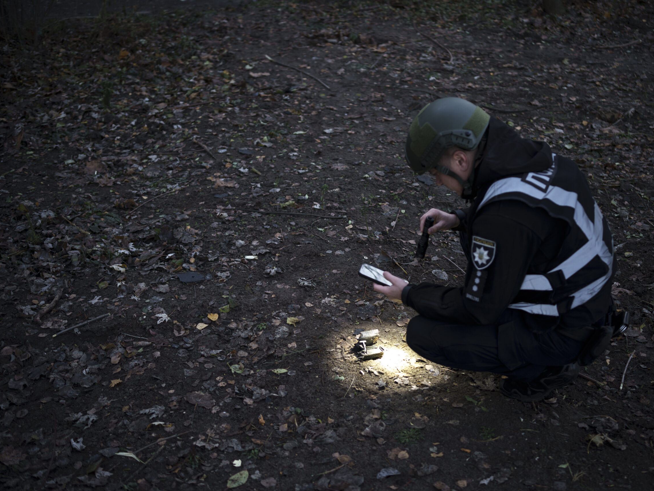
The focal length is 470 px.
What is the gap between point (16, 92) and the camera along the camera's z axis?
23.1ft

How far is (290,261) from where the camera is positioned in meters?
4.35

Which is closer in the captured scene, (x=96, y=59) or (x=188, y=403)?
(x=188, y=403)

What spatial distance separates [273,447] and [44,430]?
1.40 meters

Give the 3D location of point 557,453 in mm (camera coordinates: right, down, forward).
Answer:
(1353, 1221, 2747)

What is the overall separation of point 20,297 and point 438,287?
10.9 feet

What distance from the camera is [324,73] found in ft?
25.7

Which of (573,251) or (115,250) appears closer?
(573,251)

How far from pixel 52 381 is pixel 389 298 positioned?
245cm

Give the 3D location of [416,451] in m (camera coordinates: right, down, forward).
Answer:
(0.53, 1.22, 2.80)

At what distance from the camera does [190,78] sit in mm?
7615

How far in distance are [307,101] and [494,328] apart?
16.7 feet

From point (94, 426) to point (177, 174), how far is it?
329 cm

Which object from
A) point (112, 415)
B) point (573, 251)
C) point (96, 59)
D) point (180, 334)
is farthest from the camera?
point (96, 59)

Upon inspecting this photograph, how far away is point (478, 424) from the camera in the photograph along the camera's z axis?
9.63 feet

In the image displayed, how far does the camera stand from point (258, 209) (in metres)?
4.97

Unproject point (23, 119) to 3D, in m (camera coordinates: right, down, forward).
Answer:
(-4.13, -1.71, 6.54)

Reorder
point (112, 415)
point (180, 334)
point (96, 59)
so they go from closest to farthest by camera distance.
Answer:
point (112, 415) < point (180, 334) < point (96, 59)

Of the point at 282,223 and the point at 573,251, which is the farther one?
the point at 282,223

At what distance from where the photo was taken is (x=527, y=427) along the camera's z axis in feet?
9.57

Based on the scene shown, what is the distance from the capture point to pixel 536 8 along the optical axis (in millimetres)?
10528

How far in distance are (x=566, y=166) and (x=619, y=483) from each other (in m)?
1.75

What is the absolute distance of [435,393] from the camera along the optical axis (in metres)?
3.18
